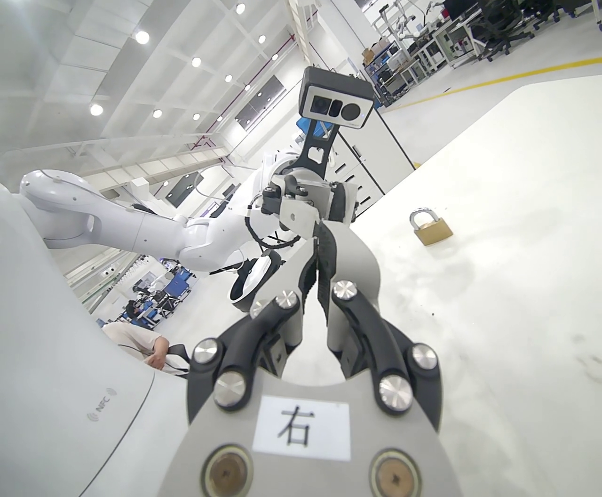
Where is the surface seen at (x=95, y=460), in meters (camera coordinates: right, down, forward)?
(-0.224, 0.232, 0.199)

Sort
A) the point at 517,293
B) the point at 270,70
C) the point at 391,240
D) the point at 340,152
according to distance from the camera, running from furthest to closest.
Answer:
1. the point at 270,70
2. the point at 340,152
3. the point at 391,240
4. the point at 517,293

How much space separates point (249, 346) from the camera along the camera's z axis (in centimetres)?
6.9

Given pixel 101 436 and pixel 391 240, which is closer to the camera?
pixel 101 436

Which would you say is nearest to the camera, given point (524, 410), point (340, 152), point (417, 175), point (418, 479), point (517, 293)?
point (418, 479)

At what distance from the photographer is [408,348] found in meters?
0.07

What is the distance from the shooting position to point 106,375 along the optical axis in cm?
25.4

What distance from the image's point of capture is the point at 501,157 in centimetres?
36.6

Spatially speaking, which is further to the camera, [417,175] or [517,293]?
[417,175]

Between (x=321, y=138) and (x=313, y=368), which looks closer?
(x=321, y=138)

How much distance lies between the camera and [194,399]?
6.2 cm

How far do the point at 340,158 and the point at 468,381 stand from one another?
1.72m

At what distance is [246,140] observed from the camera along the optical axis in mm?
5474

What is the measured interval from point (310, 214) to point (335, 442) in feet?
0.45

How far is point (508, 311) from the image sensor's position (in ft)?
0.68

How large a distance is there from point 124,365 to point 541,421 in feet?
1.43

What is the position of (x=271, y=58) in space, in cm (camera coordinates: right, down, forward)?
(-87.0, -447.0, 533.7)

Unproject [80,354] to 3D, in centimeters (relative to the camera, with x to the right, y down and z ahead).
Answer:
(-27.7, 13.9, 24.6)

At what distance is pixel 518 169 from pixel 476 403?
0.33 m

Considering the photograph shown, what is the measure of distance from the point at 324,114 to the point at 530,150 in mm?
346

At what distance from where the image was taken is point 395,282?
1.144 ft

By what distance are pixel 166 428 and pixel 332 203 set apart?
1.106ft

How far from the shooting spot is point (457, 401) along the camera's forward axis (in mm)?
188
